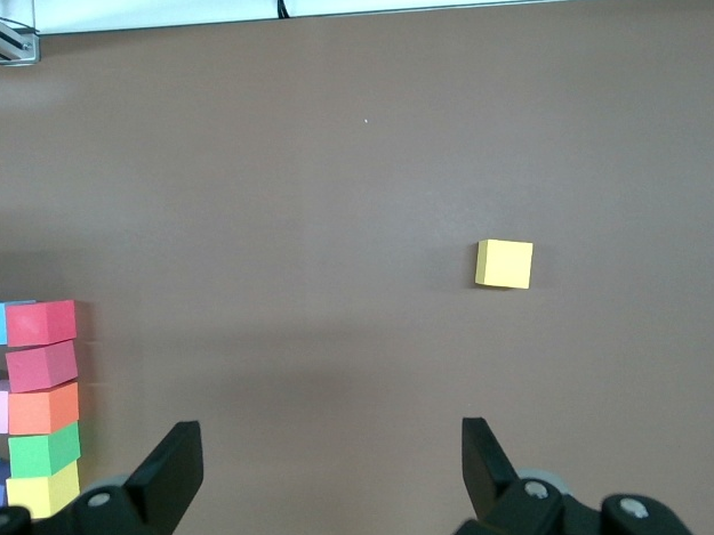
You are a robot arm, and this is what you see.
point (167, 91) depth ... 68 cm
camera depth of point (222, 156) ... 68 cm
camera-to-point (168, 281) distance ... 69 cm
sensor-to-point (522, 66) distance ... 64 cm
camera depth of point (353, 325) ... 67 cm
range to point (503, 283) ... 60 cm
